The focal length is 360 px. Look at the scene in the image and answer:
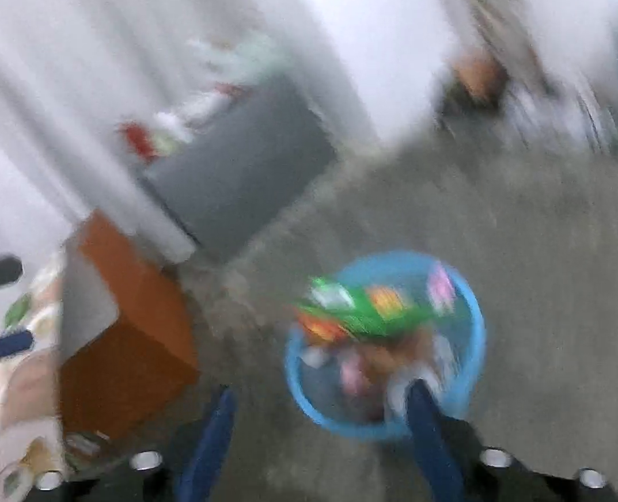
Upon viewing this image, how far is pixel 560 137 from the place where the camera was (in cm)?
78.8

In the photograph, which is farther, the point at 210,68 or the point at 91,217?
the point at 210,68

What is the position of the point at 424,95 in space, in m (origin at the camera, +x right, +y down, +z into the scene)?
(0.421, -0.594, 1.190)

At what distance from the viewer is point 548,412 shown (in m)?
0.406

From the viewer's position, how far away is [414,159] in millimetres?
1088

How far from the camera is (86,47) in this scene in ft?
2.957

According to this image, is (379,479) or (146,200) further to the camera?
(146,200)

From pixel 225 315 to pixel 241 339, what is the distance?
12.9 cm

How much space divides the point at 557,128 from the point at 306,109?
0.778 m

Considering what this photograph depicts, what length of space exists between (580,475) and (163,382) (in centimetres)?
88.9

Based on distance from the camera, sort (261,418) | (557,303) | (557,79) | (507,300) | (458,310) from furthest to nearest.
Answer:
(557,79) → (261,418) → (507,300) → (557,303) → (458,310)

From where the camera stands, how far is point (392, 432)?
12.77 inches

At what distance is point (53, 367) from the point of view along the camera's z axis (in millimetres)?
287

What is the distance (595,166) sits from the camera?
2.272ft

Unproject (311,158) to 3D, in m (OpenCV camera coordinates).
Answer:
(0.007, -0.317, 1.179)

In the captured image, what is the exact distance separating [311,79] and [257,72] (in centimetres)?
22.4

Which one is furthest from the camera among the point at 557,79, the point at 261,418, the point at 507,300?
the point at 557,79

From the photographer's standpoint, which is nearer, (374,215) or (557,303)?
(557,303)

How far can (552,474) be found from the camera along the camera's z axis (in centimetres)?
33.8

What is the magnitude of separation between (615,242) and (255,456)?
0.865 meters

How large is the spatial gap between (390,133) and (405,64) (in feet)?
0.891

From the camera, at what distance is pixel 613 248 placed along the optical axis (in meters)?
0.525

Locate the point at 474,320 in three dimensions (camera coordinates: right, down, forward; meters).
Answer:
(0.183, 0.073, 0.356)
